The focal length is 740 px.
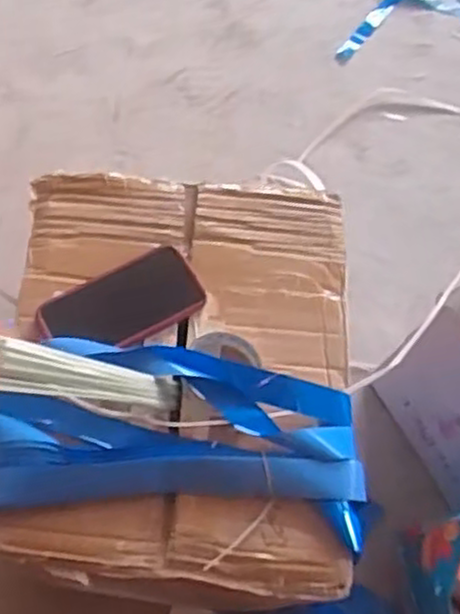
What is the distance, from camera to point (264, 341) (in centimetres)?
79.4

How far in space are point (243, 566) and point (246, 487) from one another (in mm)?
71

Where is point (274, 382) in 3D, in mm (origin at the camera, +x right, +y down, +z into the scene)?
(40, 73, 733)

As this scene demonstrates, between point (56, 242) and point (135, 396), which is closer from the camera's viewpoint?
point (135, 396)

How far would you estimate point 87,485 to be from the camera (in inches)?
26.57

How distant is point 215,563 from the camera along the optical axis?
68.1cm

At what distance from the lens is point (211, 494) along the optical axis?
706 mm

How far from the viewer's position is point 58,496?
2.215 feet

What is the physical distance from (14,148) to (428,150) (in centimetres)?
72.6

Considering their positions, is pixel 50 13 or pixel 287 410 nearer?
pixel 287 410

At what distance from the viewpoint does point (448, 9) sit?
1.506m

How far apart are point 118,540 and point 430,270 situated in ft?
2.554

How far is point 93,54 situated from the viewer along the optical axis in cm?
136.5

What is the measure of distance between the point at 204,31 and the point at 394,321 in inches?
25.92

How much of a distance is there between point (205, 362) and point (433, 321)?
0.304m

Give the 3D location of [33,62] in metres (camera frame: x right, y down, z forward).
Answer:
(-0.369, -0.457, 1.337)

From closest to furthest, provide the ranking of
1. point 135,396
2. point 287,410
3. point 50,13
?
point 135,396 → point 287,410 → point 50,13

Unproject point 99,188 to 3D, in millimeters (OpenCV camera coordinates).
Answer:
(-150, -135, 824)

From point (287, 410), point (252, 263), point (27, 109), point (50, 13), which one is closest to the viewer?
point (287, 410)

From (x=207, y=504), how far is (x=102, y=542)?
105 millimetres

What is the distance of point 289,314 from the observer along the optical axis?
0.808 m

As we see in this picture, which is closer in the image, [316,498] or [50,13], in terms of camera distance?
[316,498]

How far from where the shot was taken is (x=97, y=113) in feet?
4.268
